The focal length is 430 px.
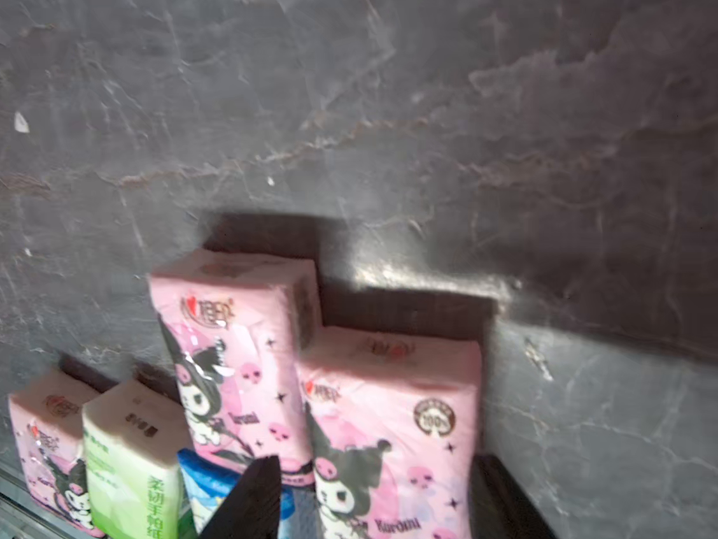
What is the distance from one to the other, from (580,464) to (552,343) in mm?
39

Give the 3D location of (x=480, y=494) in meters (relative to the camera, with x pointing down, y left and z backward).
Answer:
(0.042, -0.025, -0.089)

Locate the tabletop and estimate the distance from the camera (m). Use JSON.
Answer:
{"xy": [625, 130], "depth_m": 0.095}

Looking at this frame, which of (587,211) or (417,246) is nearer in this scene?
(587,211)

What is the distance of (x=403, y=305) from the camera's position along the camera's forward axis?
0.453ft

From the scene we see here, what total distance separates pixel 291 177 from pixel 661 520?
147mm

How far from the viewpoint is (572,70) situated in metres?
0.095

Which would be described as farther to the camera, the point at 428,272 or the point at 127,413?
the point at 127,413

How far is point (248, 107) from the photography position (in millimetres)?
134

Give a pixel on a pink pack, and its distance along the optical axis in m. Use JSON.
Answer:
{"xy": [393, 433], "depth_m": 0.123}

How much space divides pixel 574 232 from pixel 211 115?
0.116m

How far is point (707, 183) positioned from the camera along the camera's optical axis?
9.3 centimetres

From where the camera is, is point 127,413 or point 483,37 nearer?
point 483,37

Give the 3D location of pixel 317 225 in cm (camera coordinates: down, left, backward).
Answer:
(-1.4, 1.3, -14.0)

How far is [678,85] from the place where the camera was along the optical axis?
88 millimetres

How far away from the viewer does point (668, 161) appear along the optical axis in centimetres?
9.4

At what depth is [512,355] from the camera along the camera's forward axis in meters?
0.129

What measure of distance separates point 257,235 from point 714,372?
5.41 inches

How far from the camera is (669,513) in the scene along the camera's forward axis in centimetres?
12.7
